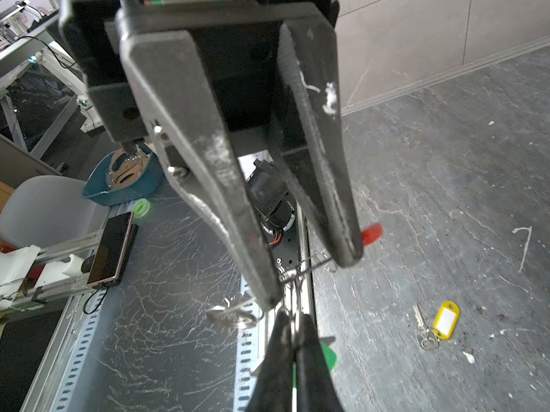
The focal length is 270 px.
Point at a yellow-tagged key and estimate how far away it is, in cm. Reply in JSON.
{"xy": [446, 318], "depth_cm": 36.3}
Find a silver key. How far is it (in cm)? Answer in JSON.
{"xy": [427, 338], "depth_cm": 36.0}
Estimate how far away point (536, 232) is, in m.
0.385
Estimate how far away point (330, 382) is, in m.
0.063
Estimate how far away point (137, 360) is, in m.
0.487
